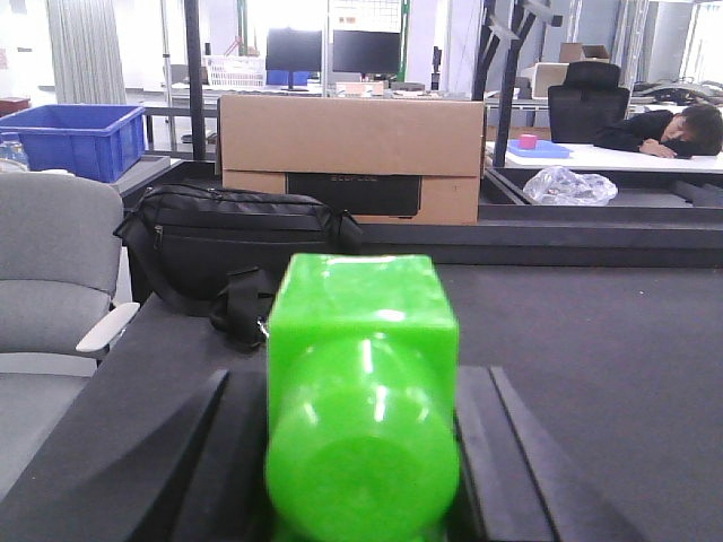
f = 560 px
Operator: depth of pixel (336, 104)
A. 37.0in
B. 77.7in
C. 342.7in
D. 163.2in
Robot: A.
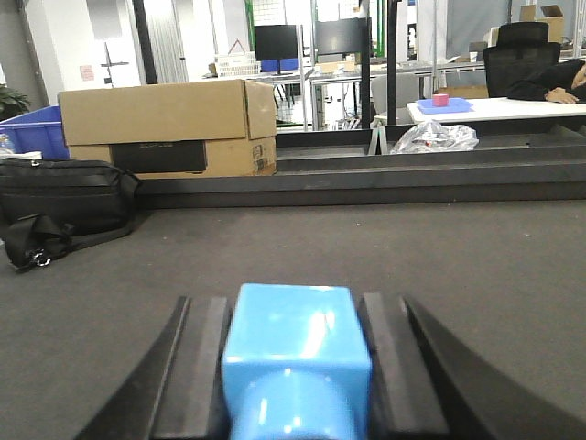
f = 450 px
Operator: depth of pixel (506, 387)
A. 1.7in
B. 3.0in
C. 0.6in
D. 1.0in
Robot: B.
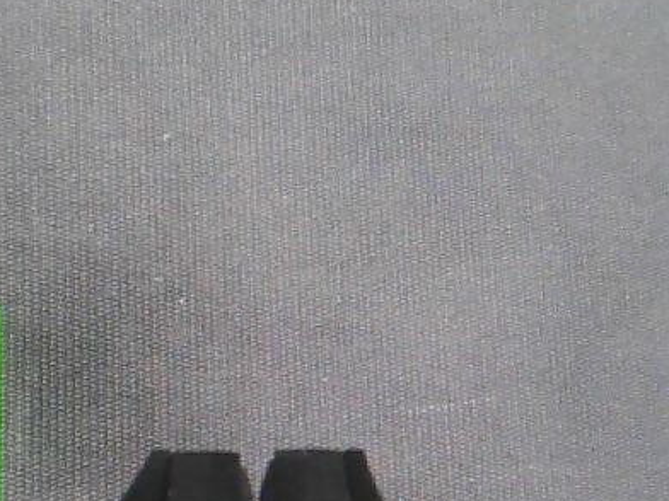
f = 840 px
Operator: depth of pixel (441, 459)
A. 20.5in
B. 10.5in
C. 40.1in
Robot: B.
